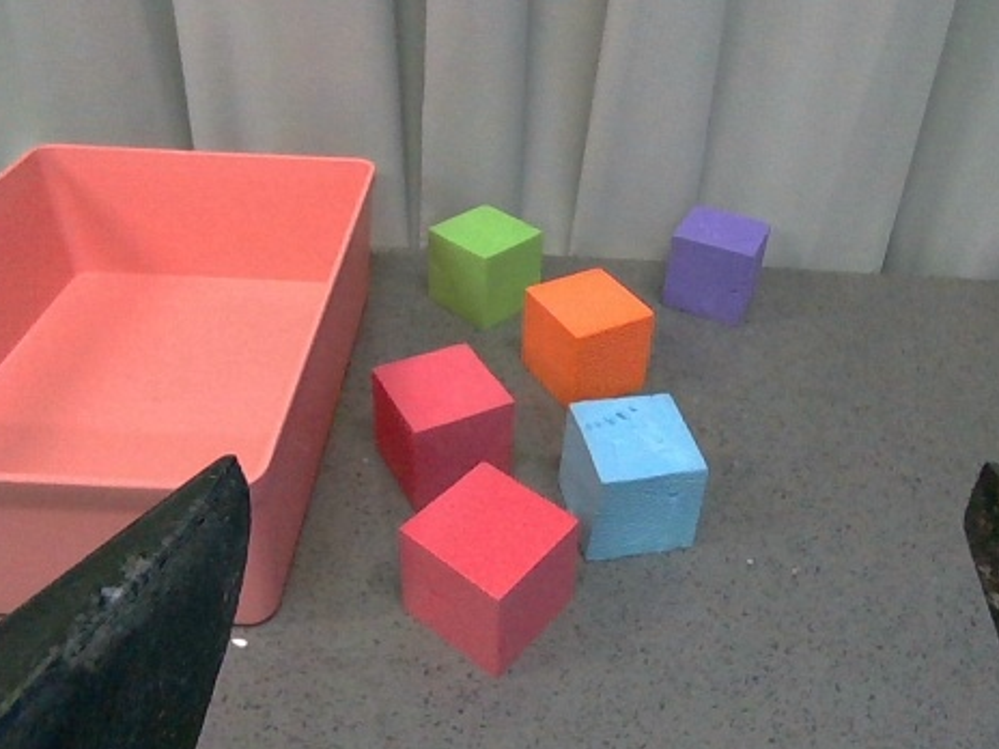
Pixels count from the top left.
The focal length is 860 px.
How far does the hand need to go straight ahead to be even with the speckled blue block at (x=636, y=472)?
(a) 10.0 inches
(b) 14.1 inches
(a) 10.0 inches
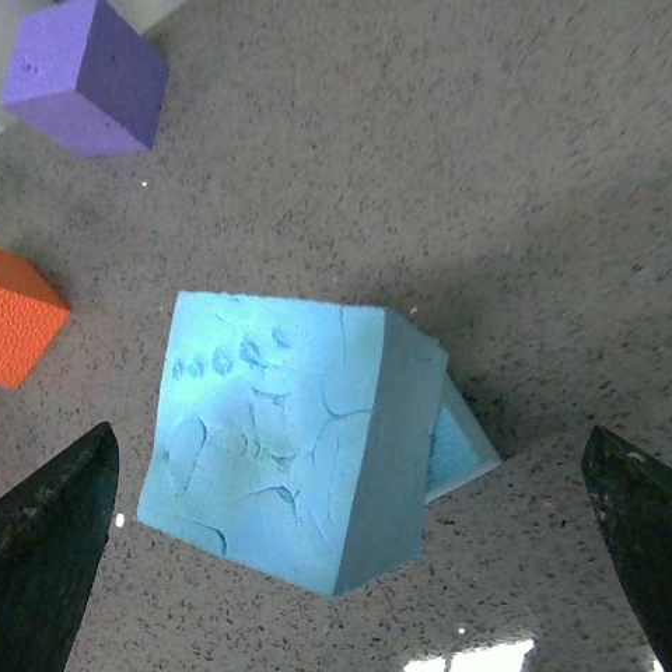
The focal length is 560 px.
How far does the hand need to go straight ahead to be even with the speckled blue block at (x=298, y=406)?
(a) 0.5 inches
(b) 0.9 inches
(b) 0.9 inches
